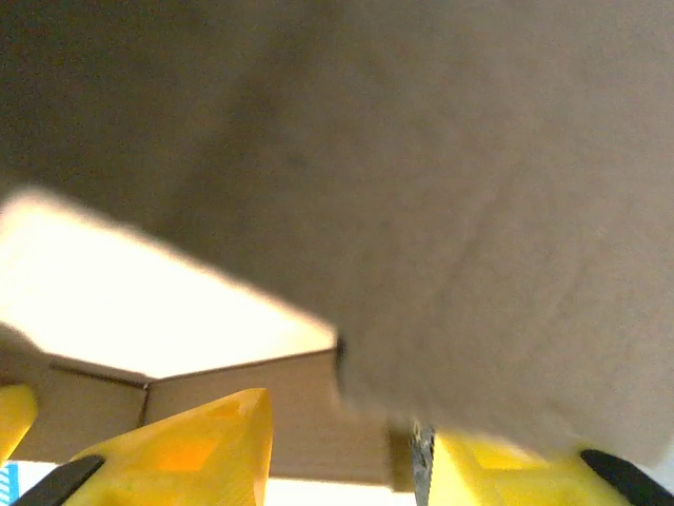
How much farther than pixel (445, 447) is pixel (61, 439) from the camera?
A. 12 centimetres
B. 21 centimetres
A
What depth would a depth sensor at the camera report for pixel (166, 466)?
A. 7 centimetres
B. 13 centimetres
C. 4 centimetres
A
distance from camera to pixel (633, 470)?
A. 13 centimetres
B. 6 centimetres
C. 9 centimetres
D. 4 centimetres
B
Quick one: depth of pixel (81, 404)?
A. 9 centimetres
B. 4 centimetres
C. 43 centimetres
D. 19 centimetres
D
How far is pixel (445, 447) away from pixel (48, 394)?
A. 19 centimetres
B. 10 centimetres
A
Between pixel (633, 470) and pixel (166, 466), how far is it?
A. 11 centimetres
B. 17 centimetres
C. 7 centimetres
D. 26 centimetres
C
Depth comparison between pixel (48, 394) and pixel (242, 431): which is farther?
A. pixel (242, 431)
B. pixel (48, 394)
B
